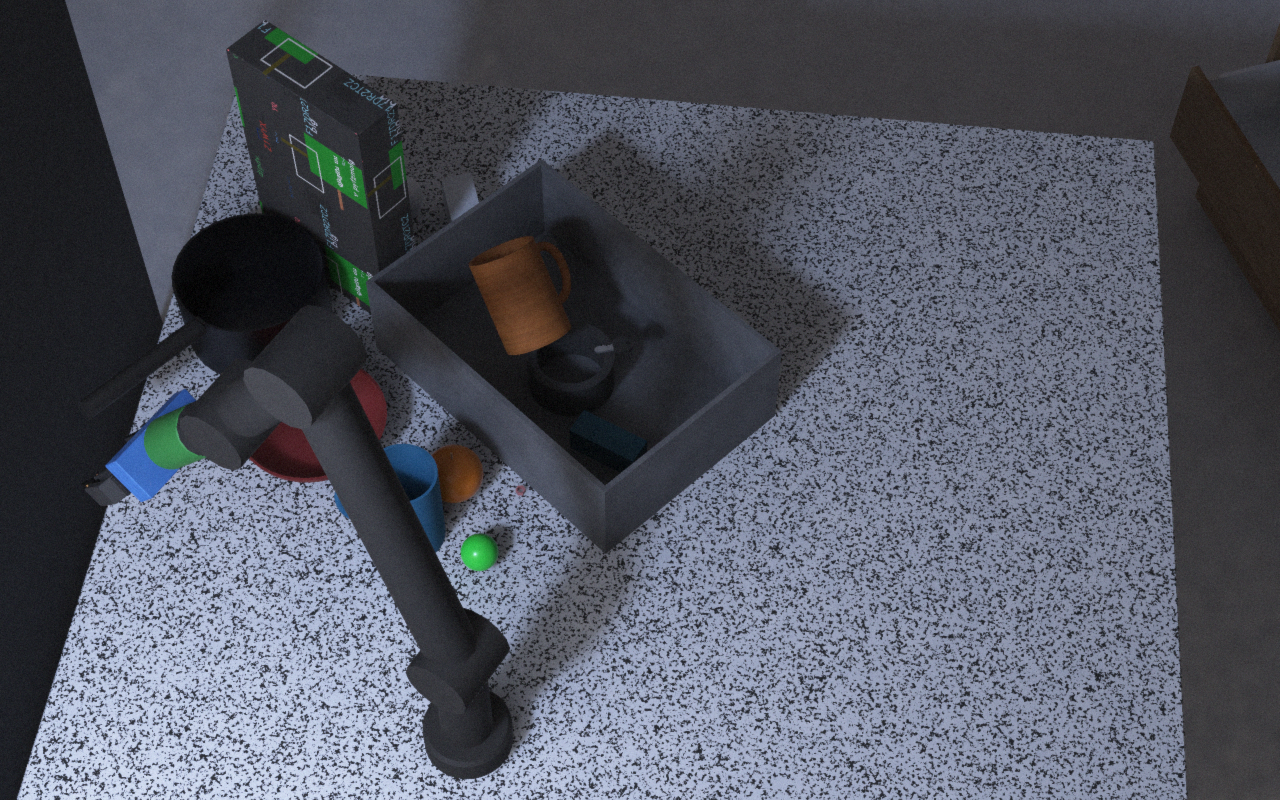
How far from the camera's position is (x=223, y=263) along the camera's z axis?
235.8 cm

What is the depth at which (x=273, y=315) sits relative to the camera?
7.696 feet

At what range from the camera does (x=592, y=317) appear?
234.8cm

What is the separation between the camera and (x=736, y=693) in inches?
81.59

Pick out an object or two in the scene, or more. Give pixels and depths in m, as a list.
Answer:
- ball (479, 552): 2.125 m

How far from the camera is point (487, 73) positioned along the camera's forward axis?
3.43 meters

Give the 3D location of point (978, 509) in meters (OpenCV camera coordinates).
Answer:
(0.366, 0.118, 2.203)

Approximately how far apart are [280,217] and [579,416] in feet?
1.37

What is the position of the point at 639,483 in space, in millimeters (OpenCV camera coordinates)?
(-1, 87, 2118)

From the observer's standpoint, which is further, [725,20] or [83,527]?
[725,20]

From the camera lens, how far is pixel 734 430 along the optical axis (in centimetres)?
221.5

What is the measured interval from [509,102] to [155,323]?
788 millimetres

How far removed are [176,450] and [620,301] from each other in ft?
2.16

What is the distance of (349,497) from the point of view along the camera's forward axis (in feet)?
5.60

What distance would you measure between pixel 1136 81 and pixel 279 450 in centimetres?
181.2

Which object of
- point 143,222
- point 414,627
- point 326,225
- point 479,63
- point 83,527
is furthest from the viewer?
point 479,63

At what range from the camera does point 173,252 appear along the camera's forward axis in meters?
3.20

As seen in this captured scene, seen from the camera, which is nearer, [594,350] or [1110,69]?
[594,350]
